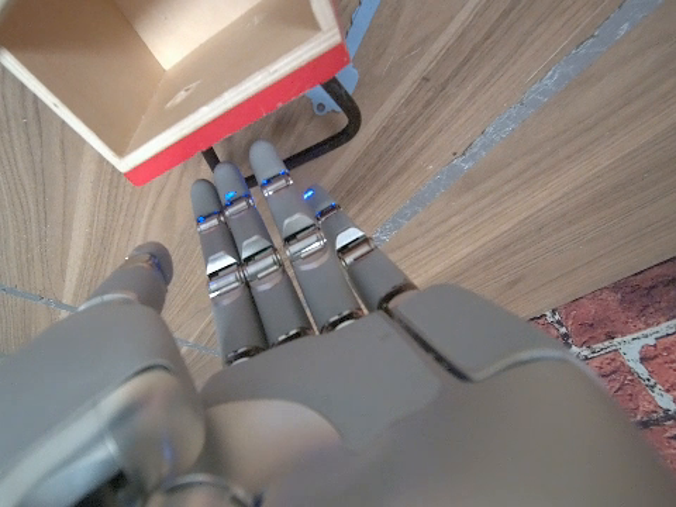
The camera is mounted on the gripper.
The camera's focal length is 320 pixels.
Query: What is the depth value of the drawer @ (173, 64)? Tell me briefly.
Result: That's 18.7cm.
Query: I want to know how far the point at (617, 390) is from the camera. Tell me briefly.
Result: Looks like 38.6cm.
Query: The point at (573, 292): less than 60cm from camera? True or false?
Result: True.
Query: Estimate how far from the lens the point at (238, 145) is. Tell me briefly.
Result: Around 24.3cm.
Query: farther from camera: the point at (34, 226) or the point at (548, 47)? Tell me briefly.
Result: The point at (34, 226) is the more distant one.
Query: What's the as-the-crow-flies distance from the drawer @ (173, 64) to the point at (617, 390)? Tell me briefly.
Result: Looks like 50.4cm.
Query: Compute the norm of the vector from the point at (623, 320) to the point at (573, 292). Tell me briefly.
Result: Just about 4.8cm.
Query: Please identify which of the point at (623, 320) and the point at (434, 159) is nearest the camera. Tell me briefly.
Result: The point at (434, 159) is closer to the camera.
